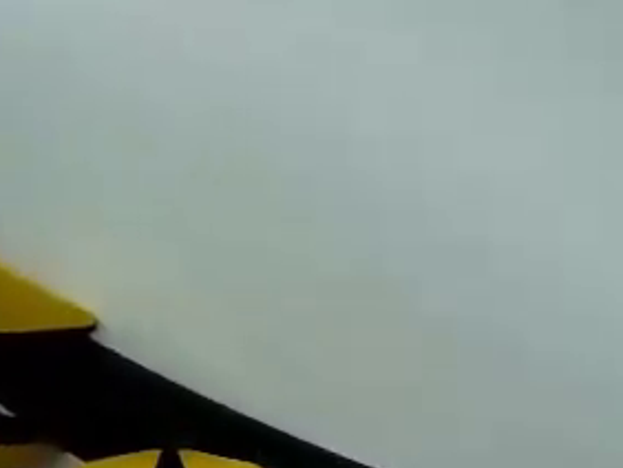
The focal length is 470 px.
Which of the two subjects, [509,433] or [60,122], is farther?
[60,122]

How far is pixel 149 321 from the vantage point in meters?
0.137

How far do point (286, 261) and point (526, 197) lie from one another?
0.254ft

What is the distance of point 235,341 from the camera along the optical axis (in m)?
0.135

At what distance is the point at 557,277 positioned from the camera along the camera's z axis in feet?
0.426

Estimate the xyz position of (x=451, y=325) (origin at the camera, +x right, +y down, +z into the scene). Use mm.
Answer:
(42, 26, 131)

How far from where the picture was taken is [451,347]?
0.130 m

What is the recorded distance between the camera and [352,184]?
13.7cm

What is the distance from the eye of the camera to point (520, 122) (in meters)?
0.136

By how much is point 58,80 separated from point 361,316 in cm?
13.6

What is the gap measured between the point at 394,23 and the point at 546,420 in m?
0.133

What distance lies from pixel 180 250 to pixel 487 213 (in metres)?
0.095

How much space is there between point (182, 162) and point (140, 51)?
1.81 inches

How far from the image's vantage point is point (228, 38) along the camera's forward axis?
0.478 ft

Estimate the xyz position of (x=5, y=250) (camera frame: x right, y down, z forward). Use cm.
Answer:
(-11.0, 0.6, 14.2)

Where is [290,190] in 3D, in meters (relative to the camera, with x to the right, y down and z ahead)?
(-0.006, -0.013, 0.139)

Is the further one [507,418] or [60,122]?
[60,122]

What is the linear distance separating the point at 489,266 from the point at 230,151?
86mm

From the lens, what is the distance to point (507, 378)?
0.419ft

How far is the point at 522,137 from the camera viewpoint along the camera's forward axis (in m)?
0.135
